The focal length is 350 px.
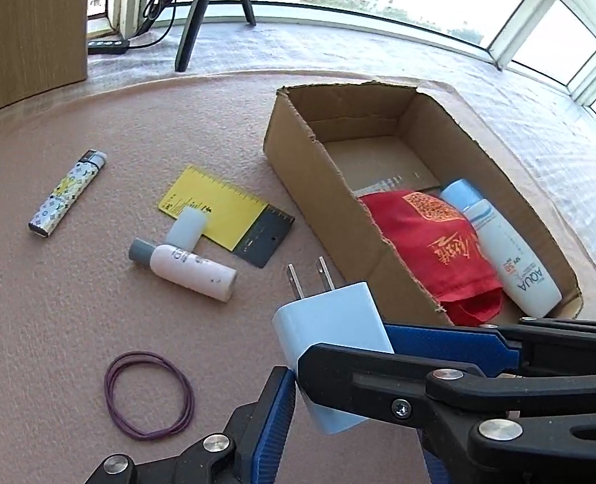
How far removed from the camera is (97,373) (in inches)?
6.58

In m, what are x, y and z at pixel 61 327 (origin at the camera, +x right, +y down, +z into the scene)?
(-0.149, 0.045, 0.175)

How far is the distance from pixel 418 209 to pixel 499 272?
9.7 cm

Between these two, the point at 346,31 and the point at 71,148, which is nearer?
the point at 71,148

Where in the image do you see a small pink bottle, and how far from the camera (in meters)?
(187,269), 0.199 meters

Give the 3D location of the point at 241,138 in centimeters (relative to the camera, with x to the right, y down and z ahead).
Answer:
(-5.2, -9.4, 30.3)

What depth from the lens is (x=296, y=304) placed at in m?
0.11

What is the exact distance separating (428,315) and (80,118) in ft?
1.12

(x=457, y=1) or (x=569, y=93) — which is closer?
(x=457, y=1)

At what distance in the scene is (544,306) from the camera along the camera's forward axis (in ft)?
0.77

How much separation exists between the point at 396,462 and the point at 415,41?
76.5cm

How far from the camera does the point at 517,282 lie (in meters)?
0.24

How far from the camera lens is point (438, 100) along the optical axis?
47.0 cm

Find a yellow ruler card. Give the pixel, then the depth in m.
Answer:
[221, 204], 0.252 m

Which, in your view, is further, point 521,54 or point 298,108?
point 521,54

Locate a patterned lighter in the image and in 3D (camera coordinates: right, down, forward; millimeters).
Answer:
(67, 193), at (-172, -41, 217)

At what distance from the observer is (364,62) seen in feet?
1.58

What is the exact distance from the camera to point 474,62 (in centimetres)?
71.1

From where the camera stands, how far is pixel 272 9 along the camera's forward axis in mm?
493

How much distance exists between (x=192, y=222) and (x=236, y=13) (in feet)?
1.37

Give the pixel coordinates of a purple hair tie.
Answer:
(150, 403)
